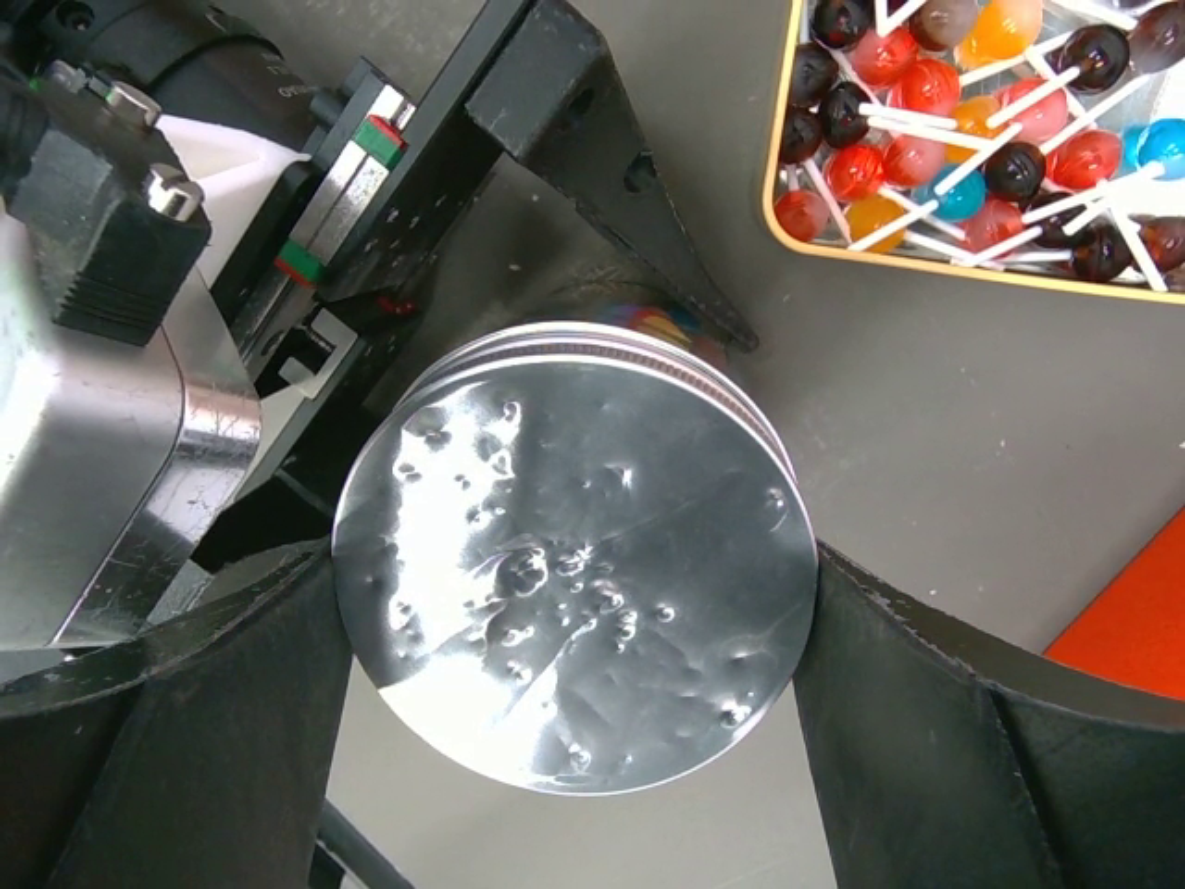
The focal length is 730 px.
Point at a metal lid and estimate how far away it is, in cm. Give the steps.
Location: (574, 545)
Edge pixels: (389, 420), (769, 705)
Span in the image = √((769 − 389)² + (705 − 420)²) = 475 px
True span ≈ 8.1 cm
Distance = focal length × true span ÷ span in the image = 730 × 8.1 ÷ 475 = 12.4 cm
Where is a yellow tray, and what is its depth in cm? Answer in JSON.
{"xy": [1067, 286], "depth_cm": 15.1}
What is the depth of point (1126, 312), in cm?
20.3
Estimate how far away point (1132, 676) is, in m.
0.206
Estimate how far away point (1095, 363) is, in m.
0.208
